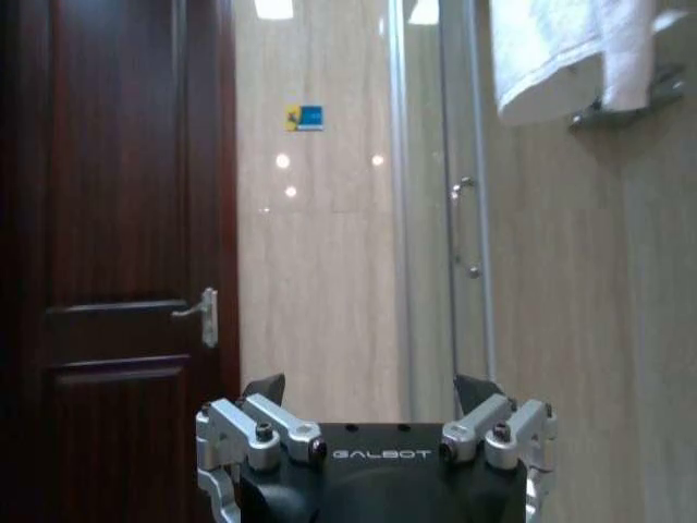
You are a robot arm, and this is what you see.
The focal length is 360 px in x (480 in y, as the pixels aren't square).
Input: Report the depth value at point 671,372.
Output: In this image, the depth of point 671,372 is roughly 100.7 centimeters.
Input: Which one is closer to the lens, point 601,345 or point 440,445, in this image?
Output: Of point 601,345 and point 440,445, the shallower in depth is point 440,445.
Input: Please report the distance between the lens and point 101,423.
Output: Point 101,423 has a depth from the camera of 106.8 centimeters.
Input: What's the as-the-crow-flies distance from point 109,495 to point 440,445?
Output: A string stretched from point 109,495 to point 440,445 would measure 129.3 centimeters.
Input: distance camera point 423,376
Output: Point 423,376 is at a depth of 106.2 centimeters.
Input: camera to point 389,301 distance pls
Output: The distance from the camera to point 389,301 is 110.5 centimeters.
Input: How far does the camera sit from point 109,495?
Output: The distance between the camera and point 109,495 comes out to 106.3 centimeters.
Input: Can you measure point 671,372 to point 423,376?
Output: Between point 671,372 and point 423,376, the distance is 69.8 centimeters.
